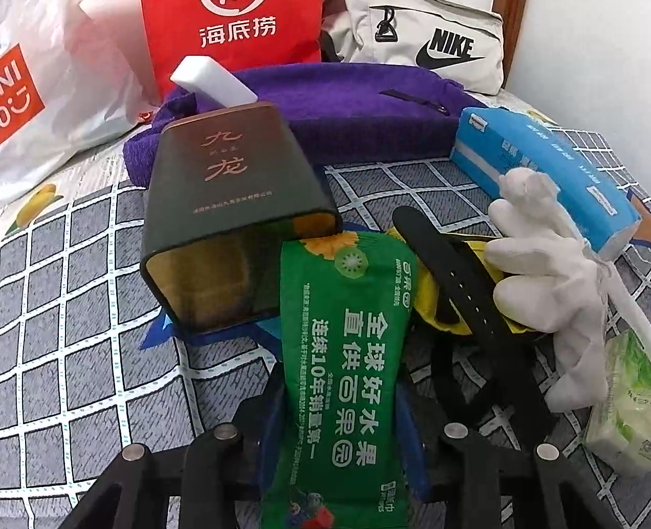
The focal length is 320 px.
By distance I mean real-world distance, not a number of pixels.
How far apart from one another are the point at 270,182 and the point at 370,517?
0.439ft

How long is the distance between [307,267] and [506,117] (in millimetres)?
223

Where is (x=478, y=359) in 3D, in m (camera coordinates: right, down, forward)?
(0.075, 0.046, 0.137)

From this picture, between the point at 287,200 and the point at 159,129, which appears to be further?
the point at 159,129

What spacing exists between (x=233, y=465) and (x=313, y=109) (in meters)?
0.33

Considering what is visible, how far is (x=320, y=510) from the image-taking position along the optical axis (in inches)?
3.32

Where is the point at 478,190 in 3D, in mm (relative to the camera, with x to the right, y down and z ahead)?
(125, -64, 235)

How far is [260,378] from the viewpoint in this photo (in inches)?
5.16

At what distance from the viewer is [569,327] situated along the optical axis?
101mm

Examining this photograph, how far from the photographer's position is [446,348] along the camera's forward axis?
139 millimetres

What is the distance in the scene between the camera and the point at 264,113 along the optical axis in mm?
172

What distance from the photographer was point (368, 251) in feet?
0.38

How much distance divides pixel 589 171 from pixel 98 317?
0.34 m

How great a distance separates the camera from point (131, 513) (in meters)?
0.04

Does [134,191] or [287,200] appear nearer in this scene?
[287,200]

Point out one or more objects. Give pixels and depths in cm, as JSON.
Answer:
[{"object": "green printed snack packet", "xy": [342, 387], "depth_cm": 9.9}]

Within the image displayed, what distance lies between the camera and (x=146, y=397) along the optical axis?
4.69 inches

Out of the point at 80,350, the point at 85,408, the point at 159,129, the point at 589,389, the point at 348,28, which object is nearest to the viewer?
the point at 589,389
